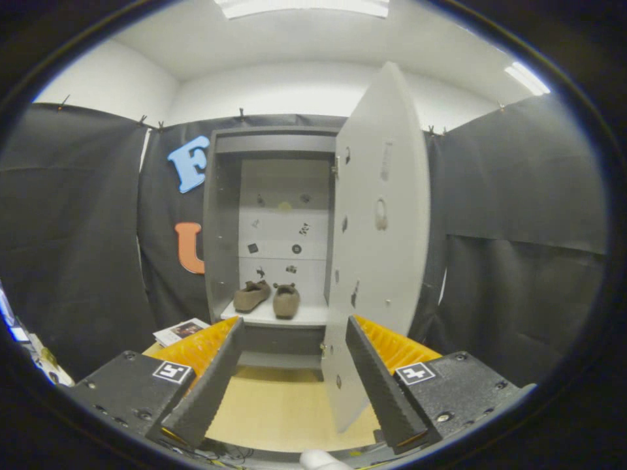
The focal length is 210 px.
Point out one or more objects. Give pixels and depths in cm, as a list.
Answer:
- leaflet (181, 331): 68.3 cm
- grey shoe cabinet (220, 215): 61.5 cm

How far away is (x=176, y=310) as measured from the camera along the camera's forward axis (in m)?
0.947

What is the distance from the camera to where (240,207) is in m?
0.794

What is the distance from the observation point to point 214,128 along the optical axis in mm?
951

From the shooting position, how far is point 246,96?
1.052m

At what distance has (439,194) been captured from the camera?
3.364 feet

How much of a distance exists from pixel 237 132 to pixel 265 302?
64.5cm

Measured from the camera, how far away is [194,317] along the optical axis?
0.952 metres

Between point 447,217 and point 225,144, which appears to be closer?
point 225,144

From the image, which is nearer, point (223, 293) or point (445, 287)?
point (223, 293)

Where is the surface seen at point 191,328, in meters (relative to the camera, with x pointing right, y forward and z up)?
(-0.535, 0.732, -0.481)

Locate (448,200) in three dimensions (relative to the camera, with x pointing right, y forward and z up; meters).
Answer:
(0.783, 1.014, 0.225)

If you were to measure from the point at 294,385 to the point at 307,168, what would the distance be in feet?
3.203

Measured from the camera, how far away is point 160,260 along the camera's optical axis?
0.916 metres

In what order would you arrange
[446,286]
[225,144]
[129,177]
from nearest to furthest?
[225,144], [129,177], [446,286]

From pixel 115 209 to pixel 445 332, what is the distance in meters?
1.973

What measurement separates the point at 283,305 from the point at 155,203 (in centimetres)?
94.8

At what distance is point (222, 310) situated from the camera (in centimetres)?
60.1
